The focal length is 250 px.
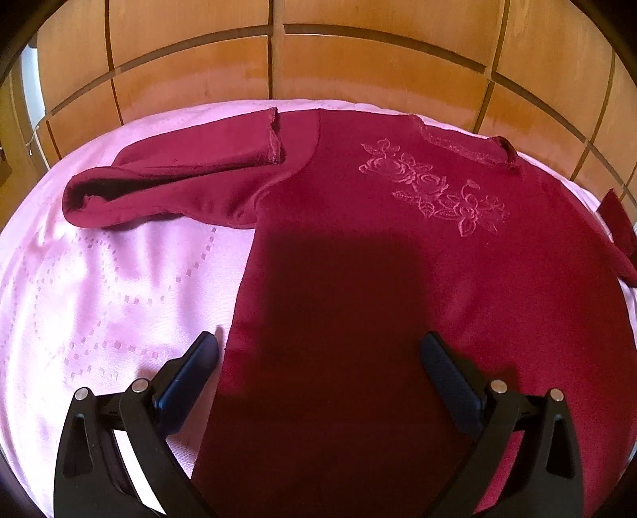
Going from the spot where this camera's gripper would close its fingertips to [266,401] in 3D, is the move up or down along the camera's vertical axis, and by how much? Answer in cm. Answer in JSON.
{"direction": "down", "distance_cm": 1.9}

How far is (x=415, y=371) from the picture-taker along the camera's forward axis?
0.314ft

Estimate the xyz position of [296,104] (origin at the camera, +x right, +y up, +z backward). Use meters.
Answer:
(-0.027, 0.213, -0.277)

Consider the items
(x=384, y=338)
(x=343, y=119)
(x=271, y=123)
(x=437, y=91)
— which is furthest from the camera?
(x=437, y=91)

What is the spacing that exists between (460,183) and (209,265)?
8.02 inches

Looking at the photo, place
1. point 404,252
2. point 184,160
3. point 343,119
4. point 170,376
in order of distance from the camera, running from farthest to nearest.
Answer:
point 343,119 > point 184,160 > point 404,252 > point 170,376

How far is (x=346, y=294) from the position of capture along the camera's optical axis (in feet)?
0.38

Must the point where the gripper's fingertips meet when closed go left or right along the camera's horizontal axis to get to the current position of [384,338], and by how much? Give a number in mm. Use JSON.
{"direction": "right", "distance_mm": 31}

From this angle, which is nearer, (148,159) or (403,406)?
(403,406)

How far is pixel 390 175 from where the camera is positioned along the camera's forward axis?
17.7cm

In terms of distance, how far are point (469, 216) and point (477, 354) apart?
10.5 centimetres

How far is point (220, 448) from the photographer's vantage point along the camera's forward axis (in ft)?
0.23

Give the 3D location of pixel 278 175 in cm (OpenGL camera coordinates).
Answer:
(-2.7, 6.3, -16.2)

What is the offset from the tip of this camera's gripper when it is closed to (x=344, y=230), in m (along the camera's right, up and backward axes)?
(0.016, 0.054, -0.007)

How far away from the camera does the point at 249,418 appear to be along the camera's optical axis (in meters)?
0.08

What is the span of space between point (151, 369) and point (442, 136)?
1.074 ft

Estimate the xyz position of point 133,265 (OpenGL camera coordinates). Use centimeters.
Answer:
(-11.3, 0.0, -12.2)

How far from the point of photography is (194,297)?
114 mm

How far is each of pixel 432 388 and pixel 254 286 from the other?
95 mm

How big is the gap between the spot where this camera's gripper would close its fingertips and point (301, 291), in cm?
2.9

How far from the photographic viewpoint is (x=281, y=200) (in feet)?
0.48

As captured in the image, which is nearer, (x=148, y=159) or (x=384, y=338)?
(x=384, y=338)

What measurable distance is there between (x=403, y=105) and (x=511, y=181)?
9.26 inches

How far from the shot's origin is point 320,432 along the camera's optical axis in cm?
8.0

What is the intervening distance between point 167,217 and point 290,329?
4.67 inches

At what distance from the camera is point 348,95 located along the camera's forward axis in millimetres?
339

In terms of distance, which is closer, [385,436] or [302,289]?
[385,436]
